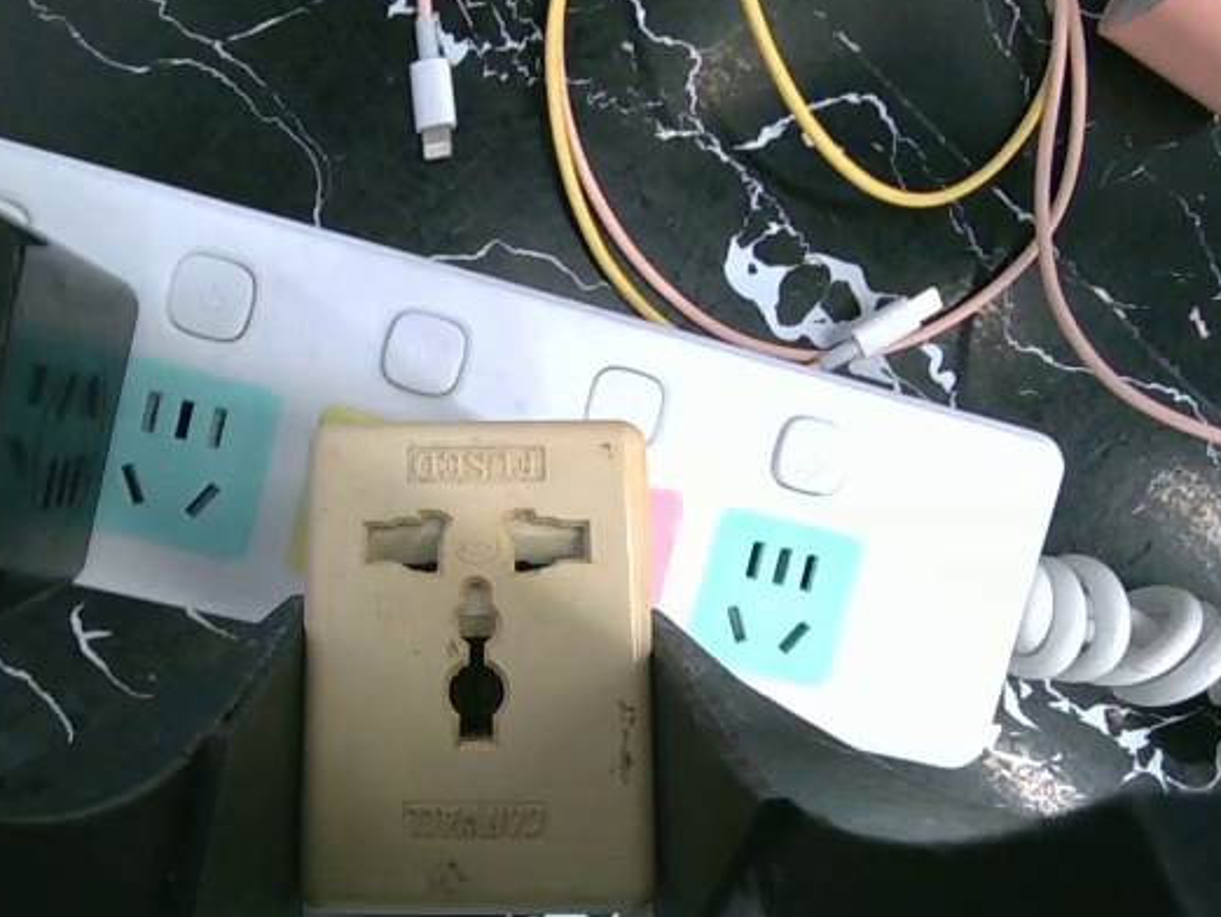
Question: Would sliding the white power strip a little leftward in the image bring it nearer to the beige adapter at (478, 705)?
1) no
2) yes
Answer: 2)

Question: Suppose a depth-based mist overlay is applied to the picture. Which of the white power strip or the beige adapter would be hidden more by the mist?
1) the white power strip
2) the beige adapter
Answer: 1)

Question: Suppose you skip the beige adapter except when it is nearer the camera than the white power strip. Do you skip the beige adapter?
1) no
2) yes
Answer: 1)

Question: If the white power strip and the beige adapter were both pushed leftward across the camera's view, which of the white power strip or the beige adapter would be in the lead?
1) the beige adapter
2) the white power strip
Answer: 1)

